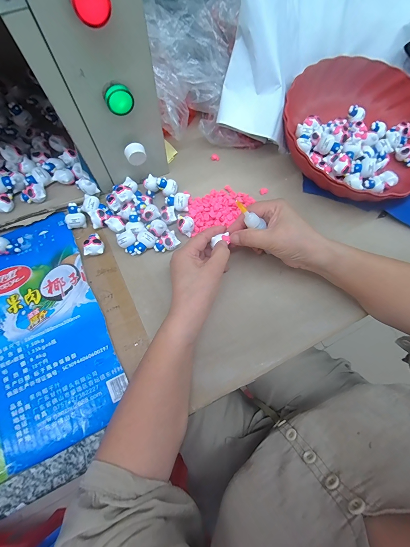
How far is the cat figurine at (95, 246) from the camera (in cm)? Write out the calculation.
Endpoints: (94, 233), (94, 256)
Actual size ≈ 3.1 cm
Apparent size = 256 - 233 = 23 px
Focal length ≈ 260 px
Distance from the camera = focal length * actual size / apparent size = 260 * 3.1 / 23 = 35.0 cm
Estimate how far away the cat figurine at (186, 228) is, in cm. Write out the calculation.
Endpoints: (188, 215), (188, 237)
Actual size ≈ 3.0 cm
Apparent size = 237 - 215 = 22 px
Distance from the camera = focal length * actual size / apparent size = 260 * 3.0 / 22 = 35.5 cm
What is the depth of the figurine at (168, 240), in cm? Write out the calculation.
Endpoints: (155, 243), (180, 242)
Actual size ≈ 3.5 cm
Apparent size = sqrt((180 - 155)^2 + (243 - 242)^2) = 25 px
Distance from the camera = focal length * actual size / apparent size = 260 * 3.5 / 25 = 36.4 cm
